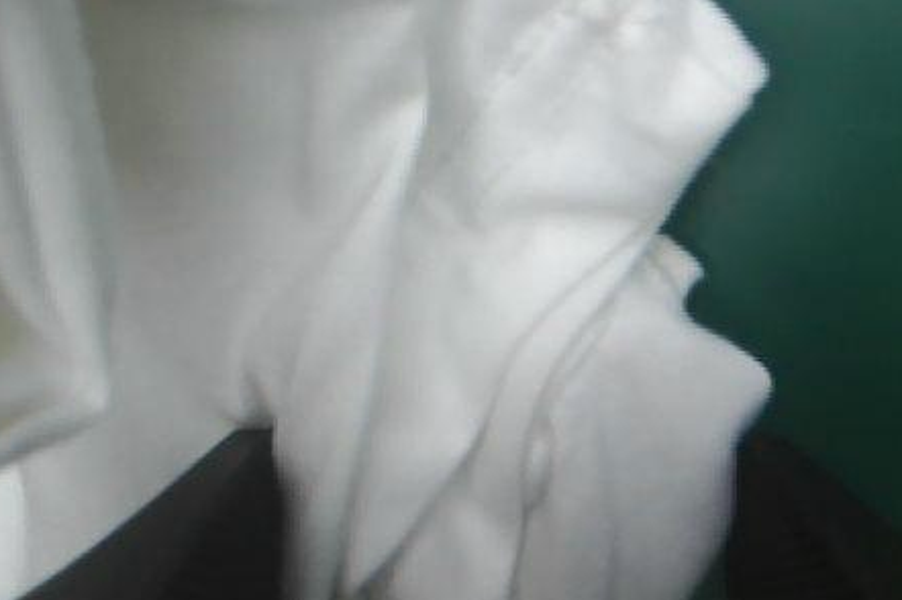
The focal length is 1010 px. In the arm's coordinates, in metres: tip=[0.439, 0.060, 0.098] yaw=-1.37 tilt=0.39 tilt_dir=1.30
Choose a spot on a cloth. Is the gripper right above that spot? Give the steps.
Cloth: pixel (292, 115)
Spot straight below the gripper: (509, 505)
Offset right in the image ≈ -0.027 m
Offset up in the image ≈ 0.045 m
Image right, in the arm's axes = (cos(yaw), sin(yaw)) = (cos(-1.37), sin(-1.37)) = (0.199, -0.980)
Image up, in the arm's axes = (-sin(yaw), cos(yaw)) = (0.980, 0.199)
Move = offset right × image right + offset up × image up = -0.027 × (0.199, -0.980) + 0.045 × (0.980, 0.199) = (0.039, 0.035) m
Target = tip + move = (0.439, 0.060) + (0.039, 0.035) = (0.478, 0.095) m
Distance to move = √(0.039² + 0.035²) = 0.052 m
Lined up (within 0.02 m)? 0.052 ≥ 0.02, so no
